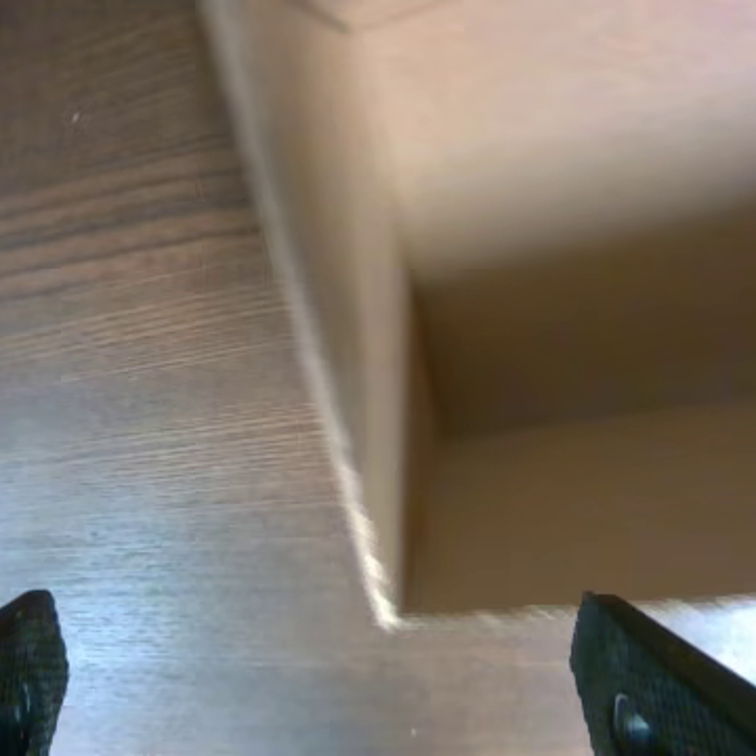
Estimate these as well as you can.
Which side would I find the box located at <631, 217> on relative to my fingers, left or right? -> right
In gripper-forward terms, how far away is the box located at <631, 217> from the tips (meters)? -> 0.129
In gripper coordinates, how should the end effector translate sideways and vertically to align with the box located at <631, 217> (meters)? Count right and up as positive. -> 0.089, 0.031
